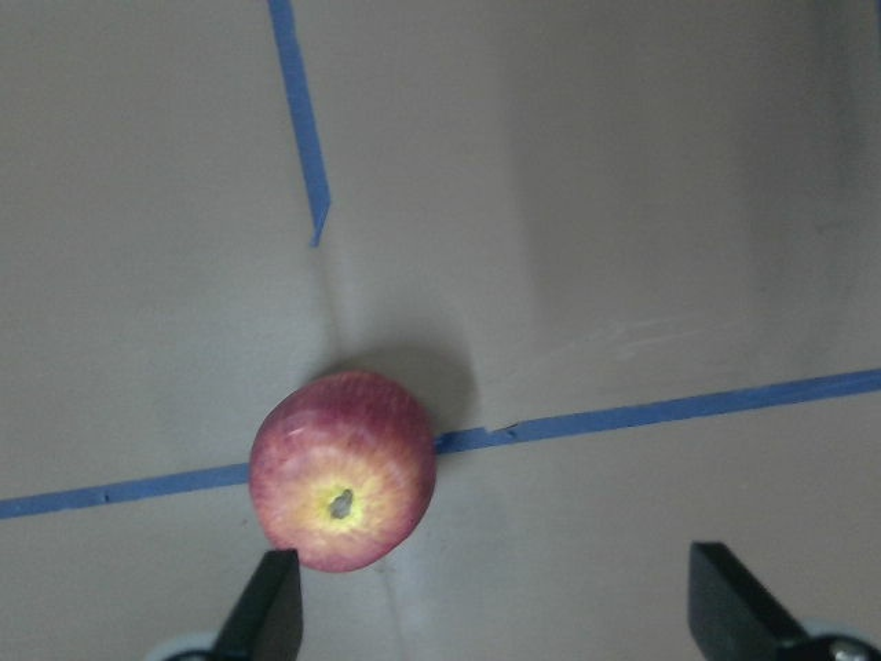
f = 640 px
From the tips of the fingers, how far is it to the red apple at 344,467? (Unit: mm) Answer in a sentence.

The gap from the gripper tips to the red apple at 344,467 is around 94 mm.

